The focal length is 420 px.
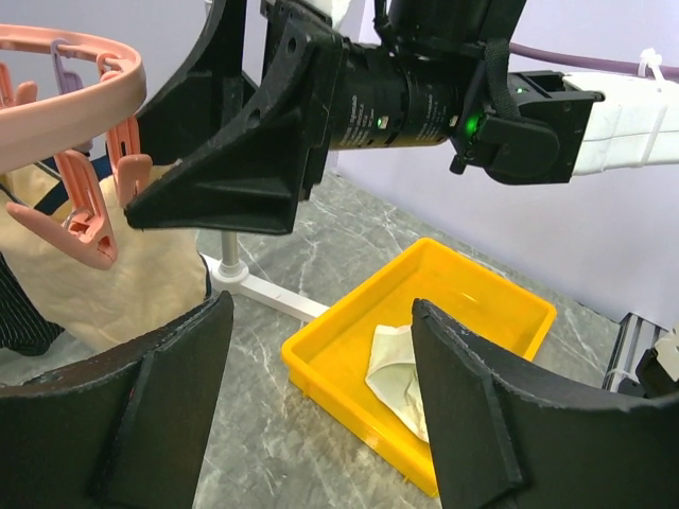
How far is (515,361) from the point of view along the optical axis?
0.091m

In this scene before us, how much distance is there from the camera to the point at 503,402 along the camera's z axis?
6.8cm

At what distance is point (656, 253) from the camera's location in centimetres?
70.4

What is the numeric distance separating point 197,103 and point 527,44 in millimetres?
671

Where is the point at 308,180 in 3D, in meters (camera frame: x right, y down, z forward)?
(-0.016, -0.042, 0.229)

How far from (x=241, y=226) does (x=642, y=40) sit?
703mm

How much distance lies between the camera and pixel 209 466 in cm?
43.5

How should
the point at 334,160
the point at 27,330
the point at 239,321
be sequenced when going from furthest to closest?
the point at 334,160, the point at 239,321, the point at 27,330

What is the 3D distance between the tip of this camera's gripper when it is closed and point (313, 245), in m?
0.623

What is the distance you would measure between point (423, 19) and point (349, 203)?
27.14 inches

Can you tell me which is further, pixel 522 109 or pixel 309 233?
pixel 309 233

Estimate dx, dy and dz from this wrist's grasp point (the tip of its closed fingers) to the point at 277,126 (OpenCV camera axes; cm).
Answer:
(-2.2, -7.7, 4.0)

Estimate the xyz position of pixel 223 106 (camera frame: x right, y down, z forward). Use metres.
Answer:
(-0.069, -0.090, 0.247)

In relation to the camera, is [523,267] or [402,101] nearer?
[402,101]

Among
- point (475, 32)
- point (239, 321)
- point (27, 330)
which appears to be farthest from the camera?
point (239, 321)

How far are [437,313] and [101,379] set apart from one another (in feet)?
0.294

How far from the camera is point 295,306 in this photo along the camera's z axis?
2.010 ft

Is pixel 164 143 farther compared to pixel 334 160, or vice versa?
pixel 334 160

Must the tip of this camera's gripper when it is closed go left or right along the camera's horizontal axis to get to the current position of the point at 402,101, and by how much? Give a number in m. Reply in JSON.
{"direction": "right", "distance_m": 0.043}

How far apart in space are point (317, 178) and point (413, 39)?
0.095 m

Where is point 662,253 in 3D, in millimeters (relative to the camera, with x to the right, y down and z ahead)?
(553, -6, 699)

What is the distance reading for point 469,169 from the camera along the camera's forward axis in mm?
848

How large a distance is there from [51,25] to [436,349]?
1.937 feet

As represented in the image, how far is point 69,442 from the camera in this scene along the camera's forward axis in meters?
0.061

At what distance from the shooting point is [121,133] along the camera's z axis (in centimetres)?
21.1

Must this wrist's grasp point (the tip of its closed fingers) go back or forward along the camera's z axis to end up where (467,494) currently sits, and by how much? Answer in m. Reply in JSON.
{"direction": "back", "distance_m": 0.063}

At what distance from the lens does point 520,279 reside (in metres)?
0.794
